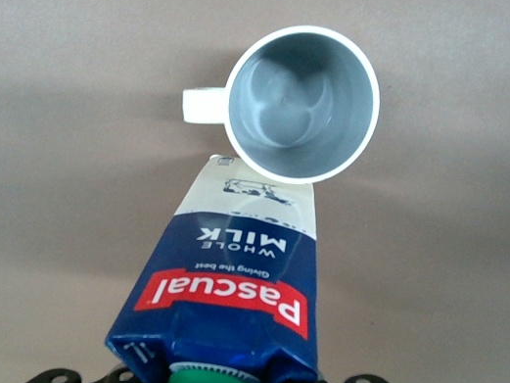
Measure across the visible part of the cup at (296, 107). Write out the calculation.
Real span ≈ 8.2 cm
Edges: (235, 149), (367, 60)
Span in pixels = sqrt((367 - 235)^2 + (149 - 60)^2) = 159 px
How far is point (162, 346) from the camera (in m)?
0.10
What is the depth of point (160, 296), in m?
0.12
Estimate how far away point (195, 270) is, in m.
0.12
